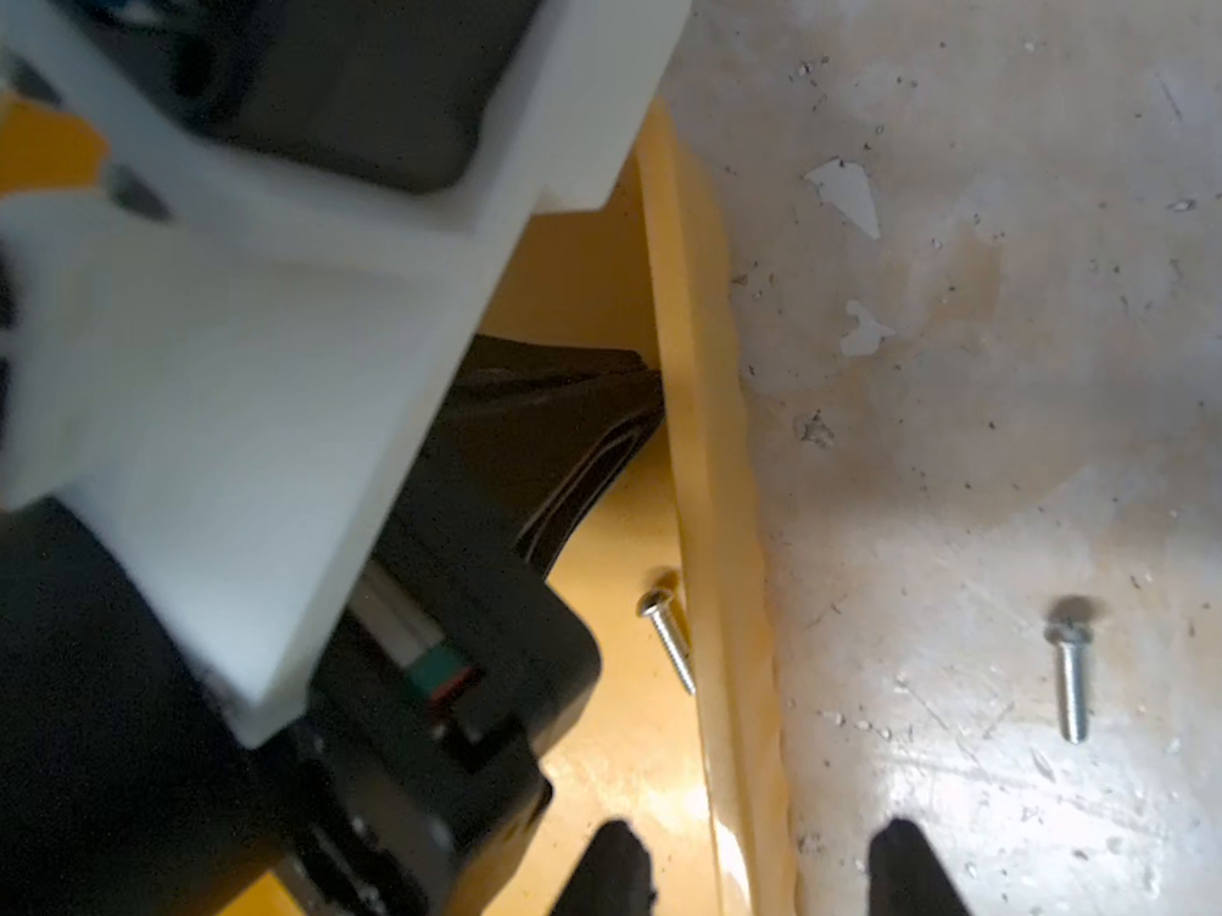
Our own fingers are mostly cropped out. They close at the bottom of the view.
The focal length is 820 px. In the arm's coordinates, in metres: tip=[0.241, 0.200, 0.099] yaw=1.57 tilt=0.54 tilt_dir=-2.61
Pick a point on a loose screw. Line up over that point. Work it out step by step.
Loose screw: at (1072, 664)
Spot straight below the gripper: (833, 650)
Offset right in the picture ~ 0.049 m
Offset up in the picture ~ 0.002 m
Picture right, in the arm's axes = (cos(yaw), sin(yaw)) = (cos(1.57), sin(1.57)) = (0.001, 1.000)
Picture up, in the arm's axes = (-sin(yaw), cos(yaw)) = (-1.000, 0.001)
Move = offset right * picture right + offset up * picture up = 0.049 * (0.001, 1.000) + 0.002 * (-1.000, 0.001) = (-0.002, 0.049) m
Target = tip + move = (0.241, 0.200) + (-0.002, 0.049) = (0.239, 0.249) m
Length of the move = sqrt((-0.002)**2 + 0.049**2) = 0.049 m
Lined up already (within 0.02 m)? 0.049 >= 0.02, so no
